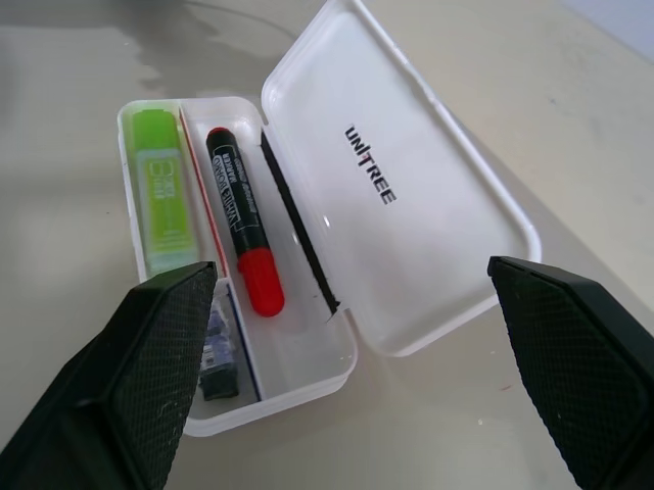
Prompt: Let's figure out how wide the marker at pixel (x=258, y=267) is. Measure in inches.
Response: 0.7in wide.

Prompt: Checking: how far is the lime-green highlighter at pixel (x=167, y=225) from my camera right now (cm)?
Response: About 21.3cm from the camera.

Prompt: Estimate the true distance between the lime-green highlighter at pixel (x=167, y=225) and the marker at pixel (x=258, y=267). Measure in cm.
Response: Somewhere around 5.3cm.

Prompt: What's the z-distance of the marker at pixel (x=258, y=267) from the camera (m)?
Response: It's about 0.211m away.

